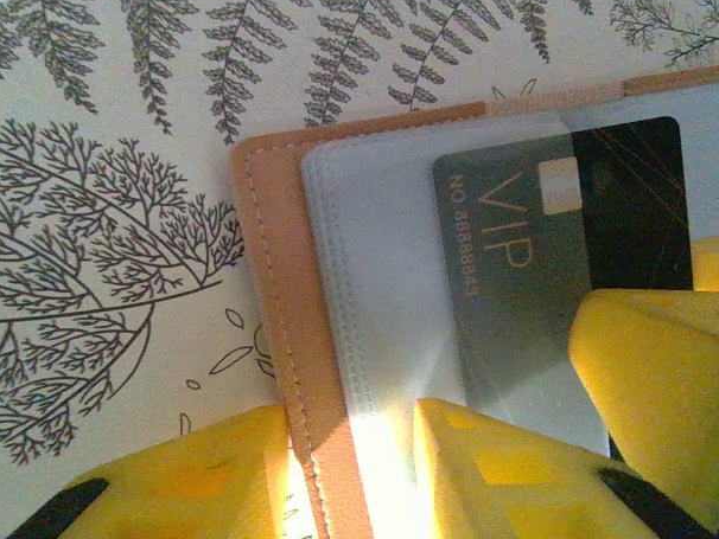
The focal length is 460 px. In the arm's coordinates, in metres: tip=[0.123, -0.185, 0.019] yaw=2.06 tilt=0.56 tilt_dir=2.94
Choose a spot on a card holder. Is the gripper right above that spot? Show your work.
Card holder: at (274, 218)
Where the gripper would land: (351, 424)
Error right in the image ≈ -0.015 m
Error up in the image ≈ 0.042 m
Image right, in the arm's axes = (cos(yaw), sin(yaw)) = (cos(2.06), sin(2.06)) = (-0.470, 0.883)
Image up, in the arm's axes = (-sin(yaw), cos(yaw)) = (-0.883, -0.470)
Move = error right × image right + error up × image up = -0.015 × (-0.470, 0.883) + 0.042 × (-0.883, -0.470) = (-0.030, -0.033) m
New position = tip + move = (0.123, -0.185) + (-0.030, -0.033) = (0.093, -0.218) m
Length of the move = √((-0.030)² + (-0.033)²) = 0.045 m
Lined up (within 0.02 m)? 0.045 ≥ 0.02, so no
